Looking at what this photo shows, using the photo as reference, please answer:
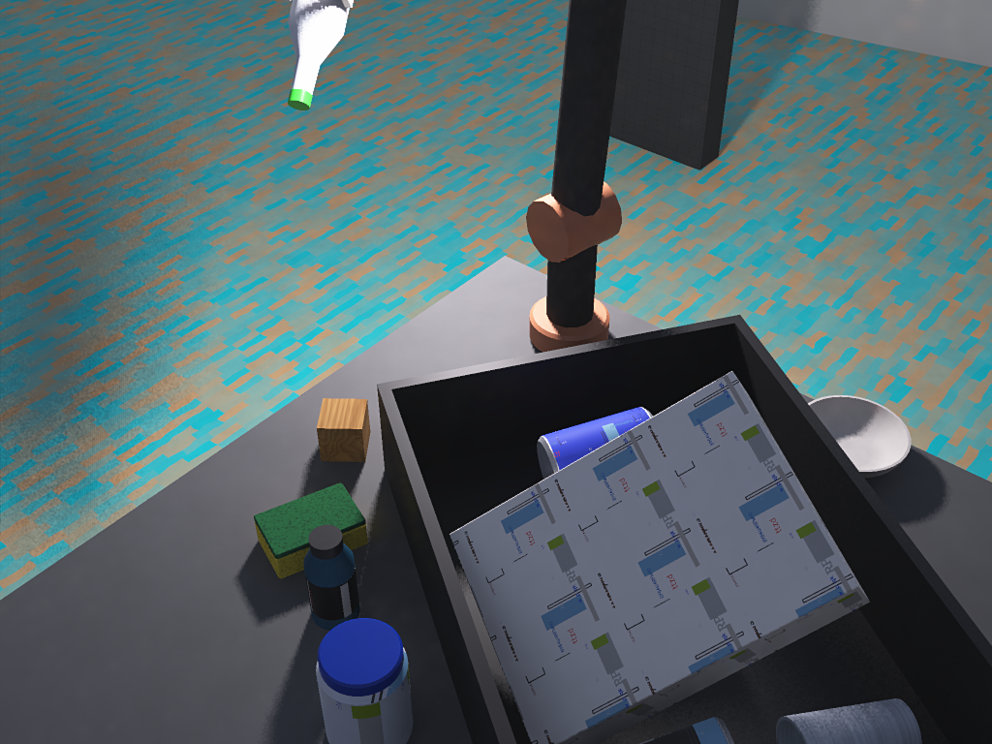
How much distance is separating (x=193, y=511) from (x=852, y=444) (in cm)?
70.7

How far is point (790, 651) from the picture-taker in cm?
107.8

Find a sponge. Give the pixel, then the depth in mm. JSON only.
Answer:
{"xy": [300, 518], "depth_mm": 1163}

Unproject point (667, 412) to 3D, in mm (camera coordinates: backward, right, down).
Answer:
(-1005, 146, 34)

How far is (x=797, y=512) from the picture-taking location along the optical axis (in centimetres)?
92.7

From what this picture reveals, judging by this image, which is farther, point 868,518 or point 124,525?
point 124,525

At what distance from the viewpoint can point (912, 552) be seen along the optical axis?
1.014 metres

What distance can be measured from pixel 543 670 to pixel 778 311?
1.657 meters

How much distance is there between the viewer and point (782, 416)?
3.923ft

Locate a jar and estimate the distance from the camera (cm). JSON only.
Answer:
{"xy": [364, 684], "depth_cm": 92.7}

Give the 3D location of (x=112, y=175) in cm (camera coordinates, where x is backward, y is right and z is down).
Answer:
(-292.3, -94.8, -48.5)

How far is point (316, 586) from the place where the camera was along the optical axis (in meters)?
1.065

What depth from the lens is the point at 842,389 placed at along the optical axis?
228.7 centimetres

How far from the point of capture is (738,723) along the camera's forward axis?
102.0 centimetres

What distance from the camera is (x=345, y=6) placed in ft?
5.215

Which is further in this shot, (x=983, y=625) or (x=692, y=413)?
(x=983, y=625)

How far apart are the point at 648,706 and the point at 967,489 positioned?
19.46 inches

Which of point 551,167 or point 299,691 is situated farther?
point 551,167

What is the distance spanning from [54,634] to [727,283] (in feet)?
5.827
